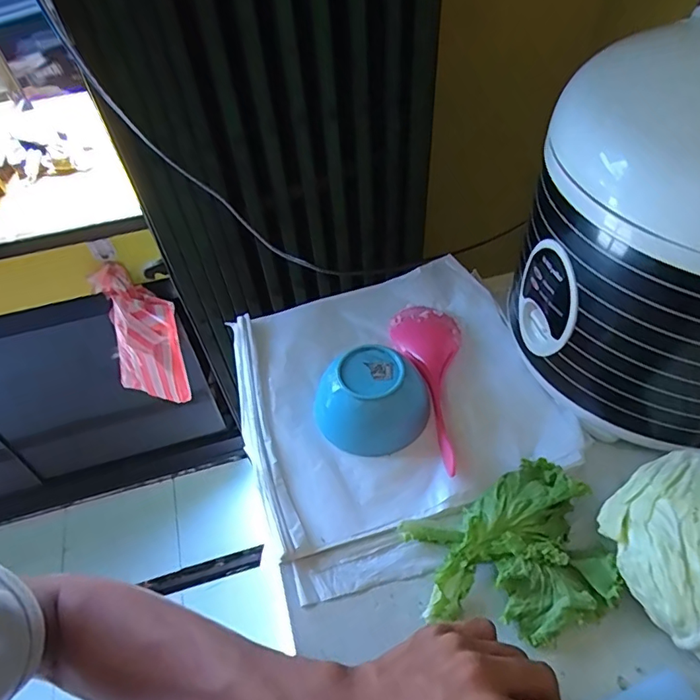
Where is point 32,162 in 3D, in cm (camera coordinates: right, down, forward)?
(-62.1, -36.6, 100.3)

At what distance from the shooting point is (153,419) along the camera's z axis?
1731 millimetres

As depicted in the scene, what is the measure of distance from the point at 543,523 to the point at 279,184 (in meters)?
0.43

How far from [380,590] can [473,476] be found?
0.11m

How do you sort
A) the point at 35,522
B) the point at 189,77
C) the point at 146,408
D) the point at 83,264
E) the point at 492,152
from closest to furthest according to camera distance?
the point at 189,77 → the point at 492,152 → the point at 83,264 → the point at 35,522 → the point at 146,408

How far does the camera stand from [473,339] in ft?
1.69

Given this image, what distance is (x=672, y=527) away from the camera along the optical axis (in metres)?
0.31

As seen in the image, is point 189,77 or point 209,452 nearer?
point 189,77

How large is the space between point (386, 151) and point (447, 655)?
49.6 cm

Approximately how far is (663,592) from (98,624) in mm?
349

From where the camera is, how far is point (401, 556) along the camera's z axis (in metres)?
0.38

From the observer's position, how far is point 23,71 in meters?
1.89

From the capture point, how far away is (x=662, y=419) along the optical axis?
0.37 meters

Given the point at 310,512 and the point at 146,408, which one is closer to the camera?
the point at 310,512

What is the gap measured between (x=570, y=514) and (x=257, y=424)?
0.26 meters

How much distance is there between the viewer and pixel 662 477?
1.108ft

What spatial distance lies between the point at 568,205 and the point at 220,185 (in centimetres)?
40.1

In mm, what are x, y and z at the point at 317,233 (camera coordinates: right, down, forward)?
(-40, -144, 631)

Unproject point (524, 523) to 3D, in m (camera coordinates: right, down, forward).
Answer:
(0.123, 0.122, 0.361)

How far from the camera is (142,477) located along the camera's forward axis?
1.46 meters

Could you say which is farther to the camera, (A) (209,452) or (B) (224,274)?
(A) (209,452)

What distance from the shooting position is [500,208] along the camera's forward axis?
0.70 meters

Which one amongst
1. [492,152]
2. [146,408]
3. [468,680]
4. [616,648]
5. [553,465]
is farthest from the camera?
[146,408]
